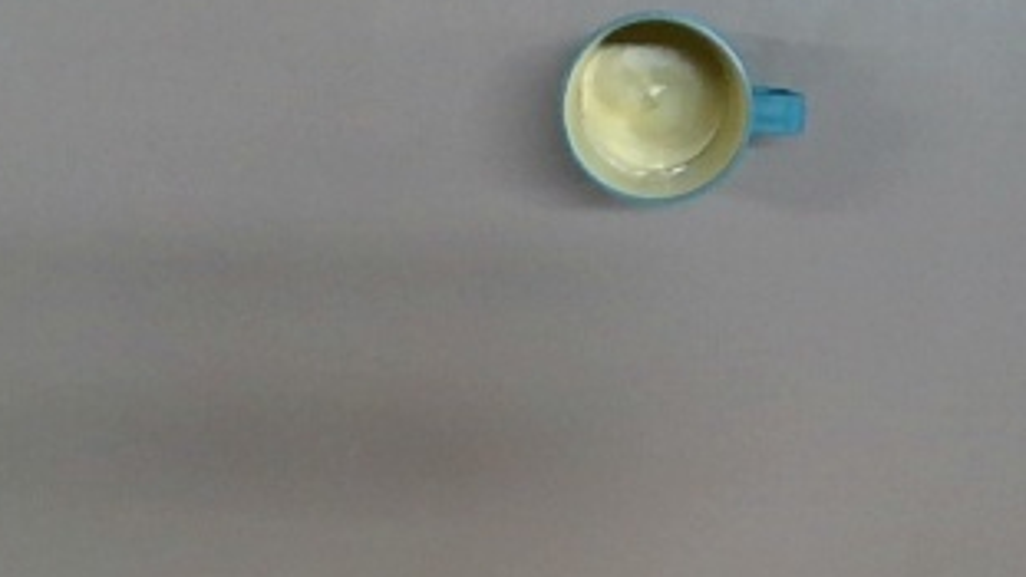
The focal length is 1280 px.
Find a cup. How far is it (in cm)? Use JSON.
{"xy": [661, 100], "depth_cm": 62.8}
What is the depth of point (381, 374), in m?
0.66
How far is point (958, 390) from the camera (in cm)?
65.0
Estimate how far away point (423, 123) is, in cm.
63.7
